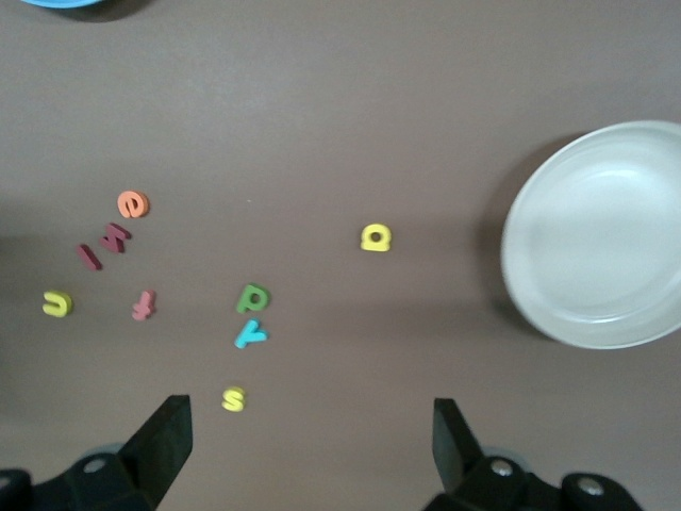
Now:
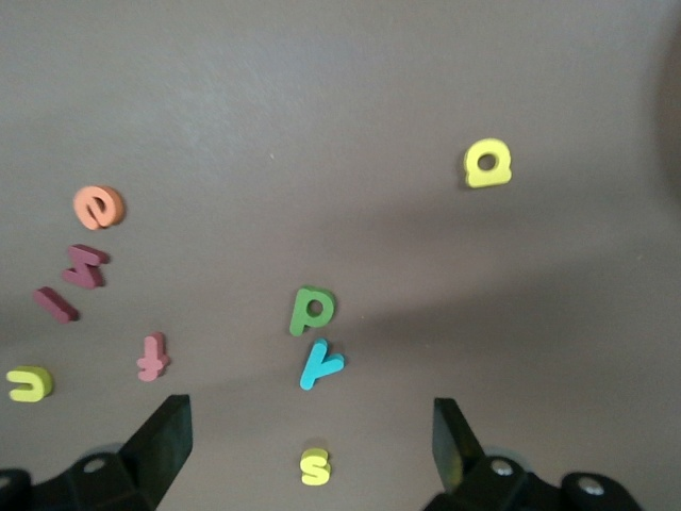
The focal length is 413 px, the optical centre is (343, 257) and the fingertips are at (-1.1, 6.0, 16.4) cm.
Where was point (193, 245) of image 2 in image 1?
[186, 241]
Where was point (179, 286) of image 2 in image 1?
[172, 265]
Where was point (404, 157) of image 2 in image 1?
[327, 221]
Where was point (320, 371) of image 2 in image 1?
[250, 338]
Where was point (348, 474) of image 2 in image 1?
[255, 408]
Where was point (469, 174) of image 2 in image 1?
[364, 241]
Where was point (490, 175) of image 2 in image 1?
[376, 244]
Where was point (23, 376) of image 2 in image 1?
[55, 297]
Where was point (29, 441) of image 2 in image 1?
[47, 341]
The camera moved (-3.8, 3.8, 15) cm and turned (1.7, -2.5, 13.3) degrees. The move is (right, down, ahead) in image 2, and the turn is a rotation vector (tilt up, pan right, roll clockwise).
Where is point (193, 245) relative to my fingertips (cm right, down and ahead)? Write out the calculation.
In image 1: (186, 241)
Lens distortion: small
With the camera's turn undone = (186, 241) rotated by (-1.7, 2.5, -13.3) degrees = (208, 287)
Disparity in y = 287 − 245 = 42 px
Pixels from centre = 287 − 257 = 30 px
Depth = (focal length × move down − pixels from centre × move ahead) ÷ disparity = (413 × 3.8 − 30 × 15) ÷ 42 = (1569.4 − 450) ÷ 42 = 1119.4 ÷ 42 = 26.7 cm
Right of the camera = (x − centre x) × depth ÷ focal length = (193 − 343) × 26.7 ÷ 413 = -9.7 cm
Down from the camera = (y − centre y) × depth ÷ focal length = (245 − 257) × 26.7 ÷ 413 = -0.8 cm
From the fingertips = (right, down, depth) − fingertips = (-9.7, -0.8, 26.7) − (-1.1, 6.0, 16.4) = (-8.6, -6.8, 10.3) cm
Between the fingers? no
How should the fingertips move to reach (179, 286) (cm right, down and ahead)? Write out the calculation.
In image 1: (172, 265)
Lens distortion: small
With the camera's turn undone = (172, 265) rotated by (-1.7, 2.5, -13.3) degrees = (200, 313)
Disparity in y = 313 − 286 = 27 px
Pixels from centre = 313 − 257 = 56 px
Depth = (focal length × move down − pixels from centre × move ahead) ÷ disparity = (413 × 3.8 − 56 × 15) ÷ 27 = (1569.4 − 840) ÷ 27 = 729.4 ÷ 27 = 27.0 cm
Right of the camera = (x − centre x) × depth ÷ focal length = (179 − 343) × 27.0 ÷ 413 = -10.7 cm
Down from the camera = (y − centre y) × depth ÷ focal length = (286 − 257) × 27.0 ÷ 413 = 1.9 cm
From the fingertips = (right, down, depth) − fingertips = (-10.7, 1.9, 27.0) − (-1.1, 6.0, 16.4) = (-9.6, -4.1, 10.6) cm
Between the fingers? no
